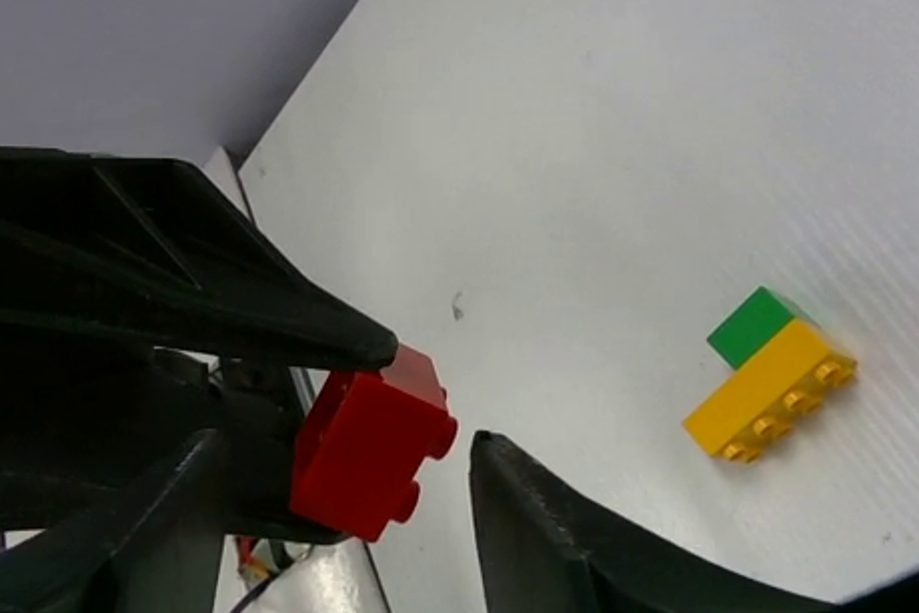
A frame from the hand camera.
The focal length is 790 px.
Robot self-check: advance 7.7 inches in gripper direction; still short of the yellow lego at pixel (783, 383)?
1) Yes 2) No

2)

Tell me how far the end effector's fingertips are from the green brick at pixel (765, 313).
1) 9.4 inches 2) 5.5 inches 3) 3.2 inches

1)

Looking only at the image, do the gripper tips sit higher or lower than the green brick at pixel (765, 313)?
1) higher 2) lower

2)

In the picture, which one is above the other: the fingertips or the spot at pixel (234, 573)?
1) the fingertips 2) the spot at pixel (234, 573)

1)

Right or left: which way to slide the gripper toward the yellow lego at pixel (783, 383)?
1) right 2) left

1)

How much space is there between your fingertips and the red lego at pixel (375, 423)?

0.3 inches.

